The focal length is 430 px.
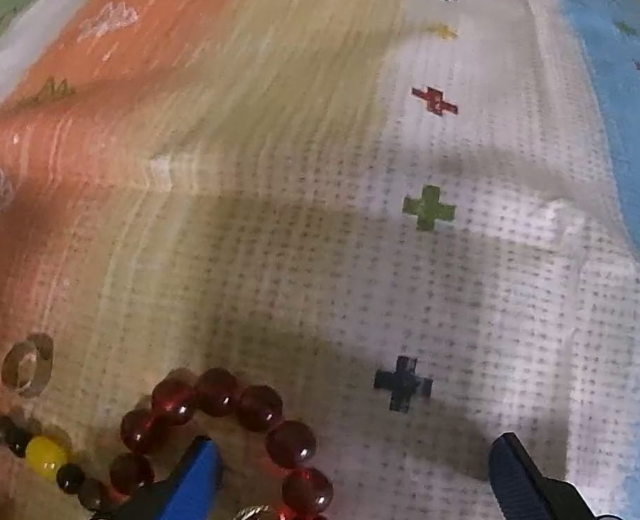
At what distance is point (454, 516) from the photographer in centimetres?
9.7

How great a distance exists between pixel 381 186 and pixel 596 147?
107mm

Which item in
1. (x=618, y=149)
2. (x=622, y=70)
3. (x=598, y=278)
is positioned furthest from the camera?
(x=622, y=70)

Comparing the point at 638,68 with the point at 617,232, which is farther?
the point at 638,68

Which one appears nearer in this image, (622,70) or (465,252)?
(465,252)

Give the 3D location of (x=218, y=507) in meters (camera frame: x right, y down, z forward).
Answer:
(-0.030, 0.066, 0.101)

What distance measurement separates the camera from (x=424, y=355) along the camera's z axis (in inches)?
4.63

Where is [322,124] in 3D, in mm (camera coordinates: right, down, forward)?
(0, -50, 153)

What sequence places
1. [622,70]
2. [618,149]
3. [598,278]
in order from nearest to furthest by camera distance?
[598,278], [618,149], [622,70]

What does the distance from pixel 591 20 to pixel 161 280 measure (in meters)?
0.310

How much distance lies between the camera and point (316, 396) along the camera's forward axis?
0.114 m

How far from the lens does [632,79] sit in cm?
19.3

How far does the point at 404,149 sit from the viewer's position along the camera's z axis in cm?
14.7

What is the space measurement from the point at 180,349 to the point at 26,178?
0.114 m

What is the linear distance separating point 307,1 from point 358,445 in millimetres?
216

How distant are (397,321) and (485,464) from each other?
0.049m

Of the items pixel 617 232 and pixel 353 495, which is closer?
pixel 353 495

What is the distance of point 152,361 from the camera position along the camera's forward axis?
0.120 meters

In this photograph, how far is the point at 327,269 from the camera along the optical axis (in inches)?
5.13

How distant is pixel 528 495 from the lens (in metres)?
0.076

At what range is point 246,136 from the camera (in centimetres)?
15.1

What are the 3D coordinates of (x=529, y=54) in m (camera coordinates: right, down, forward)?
(0.105, -0.114, 0.189)

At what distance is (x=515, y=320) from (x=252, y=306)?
0.263 ft
